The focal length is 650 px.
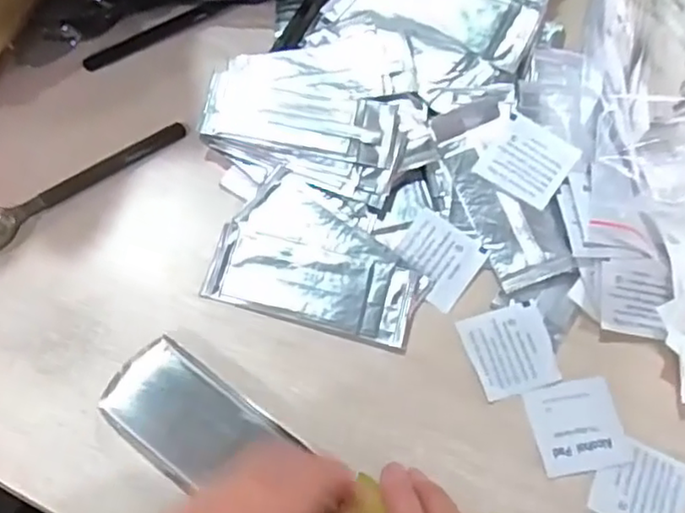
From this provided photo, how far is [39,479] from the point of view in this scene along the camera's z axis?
12.81 inches

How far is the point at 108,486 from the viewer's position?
33.0 cm

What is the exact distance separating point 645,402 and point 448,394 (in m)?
0.119

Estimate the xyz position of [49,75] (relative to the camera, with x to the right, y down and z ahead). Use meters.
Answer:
(-0.196, -0.121, 0.423)

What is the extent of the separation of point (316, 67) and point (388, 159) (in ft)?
0.278

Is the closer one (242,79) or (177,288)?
(177,288)

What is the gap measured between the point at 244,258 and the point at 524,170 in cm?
18.4

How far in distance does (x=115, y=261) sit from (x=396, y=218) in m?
0.174

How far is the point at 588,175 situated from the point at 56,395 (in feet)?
1.115

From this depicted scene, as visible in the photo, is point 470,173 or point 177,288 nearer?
point 177,288

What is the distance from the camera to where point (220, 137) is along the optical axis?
403mm

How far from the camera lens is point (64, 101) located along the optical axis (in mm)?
419

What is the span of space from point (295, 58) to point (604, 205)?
0.220m

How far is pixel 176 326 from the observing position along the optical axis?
36.9 cm

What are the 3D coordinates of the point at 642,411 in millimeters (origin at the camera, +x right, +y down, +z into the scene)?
(175, 91, 392)

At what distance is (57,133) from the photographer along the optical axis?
40.8cm

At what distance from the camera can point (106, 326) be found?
36.4 cm

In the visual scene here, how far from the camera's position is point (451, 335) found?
1.282 feet

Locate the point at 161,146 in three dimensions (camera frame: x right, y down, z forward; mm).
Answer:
(-118, -72, 417)

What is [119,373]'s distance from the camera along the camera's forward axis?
356 mm
